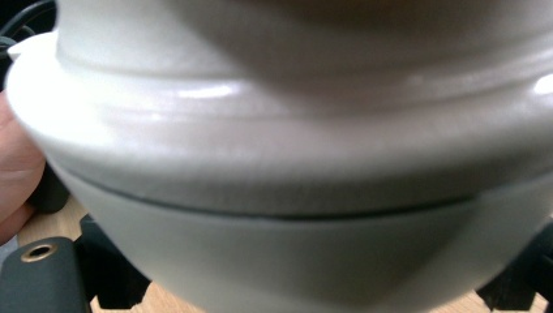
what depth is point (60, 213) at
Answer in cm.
~21.3cm.

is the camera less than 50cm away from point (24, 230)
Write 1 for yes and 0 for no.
1

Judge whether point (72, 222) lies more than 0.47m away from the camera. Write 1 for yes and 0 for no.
0

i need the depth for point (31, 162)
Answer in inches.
~6.4in.

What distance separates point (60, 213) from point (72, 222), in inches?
~0.7in.

